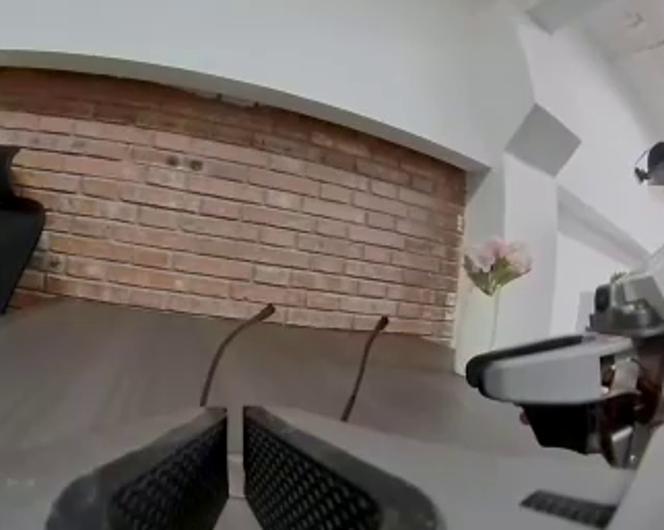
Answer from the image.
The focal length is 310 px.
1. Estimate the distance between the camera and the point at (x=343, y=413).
Approx. 41 centimetres
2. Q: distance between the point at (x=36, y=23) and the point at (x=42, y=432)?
Approx. 105 centimetres
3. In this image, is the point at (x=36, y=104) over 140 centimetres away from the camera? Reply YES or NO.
NO
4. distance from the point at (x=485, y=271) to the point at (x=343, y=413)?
Approx. 46 centimetres
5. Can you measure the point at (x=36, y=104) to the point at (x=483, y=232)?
Approx. 165 centimetres
